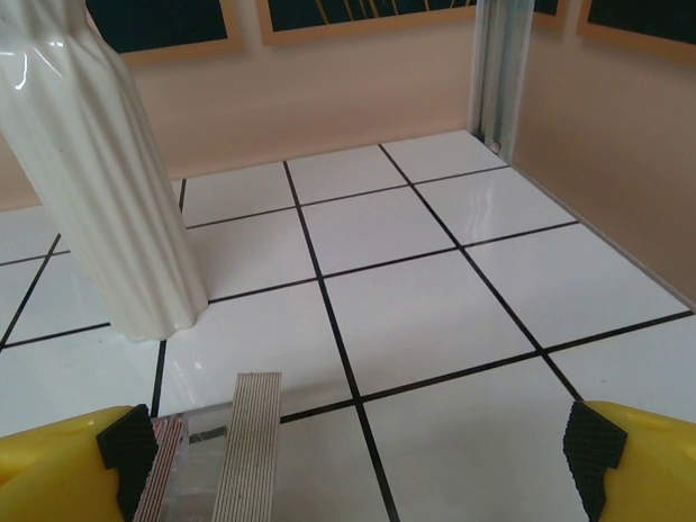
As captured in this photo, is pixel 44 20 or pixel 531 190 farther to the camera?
pixel 531 190

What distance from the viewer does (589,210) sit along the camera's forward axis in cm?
38.5

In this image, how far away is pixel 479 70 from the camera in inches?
18.66

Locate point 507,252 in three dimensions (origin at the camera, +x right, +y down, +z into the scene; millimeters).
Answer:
(109, -6, 303)

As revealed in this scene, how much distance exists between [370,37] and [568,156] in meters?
0.222

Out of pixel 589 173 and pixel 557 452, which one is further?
pixel 589 173

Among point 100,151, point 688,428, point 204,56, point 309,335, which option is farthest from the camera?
point 204,56

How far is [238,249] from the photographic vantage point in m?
0.332

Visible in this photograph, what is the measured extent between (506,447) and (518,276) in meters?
0.122

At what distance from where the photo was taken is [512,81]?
449mm

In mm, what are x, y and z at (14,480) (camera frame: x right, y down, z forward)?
(-49, 32, 64)

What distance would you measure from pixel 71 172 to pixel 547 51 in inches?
16.00

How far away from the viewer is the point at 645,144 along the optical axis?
32.2 centimetres

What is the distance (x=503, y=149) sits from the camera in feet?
1.584

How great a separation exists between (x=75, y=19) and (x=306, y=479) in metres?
0.213

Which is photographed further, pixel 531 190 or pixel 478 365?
pixel 531 190

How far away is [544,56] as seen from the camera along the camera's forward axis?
41.4 centimetres

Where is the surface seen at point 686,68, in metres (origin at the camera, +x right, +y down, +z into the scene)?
(0.220, -0.125, 0.287)

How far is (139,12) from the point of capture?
386 millimetres

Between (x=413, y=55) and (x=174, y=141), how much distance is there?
0.259 m

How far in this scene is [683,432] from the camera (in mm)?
73

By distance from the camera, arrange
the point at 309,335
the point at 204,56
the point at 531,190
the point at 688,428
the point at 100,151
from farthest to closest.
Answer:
the point at 204,56 → the point at 531,190 → the point at 309,335 → the point at 100,151 → the point at 688,428

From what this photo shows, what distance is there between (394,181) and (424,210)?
0.185ft
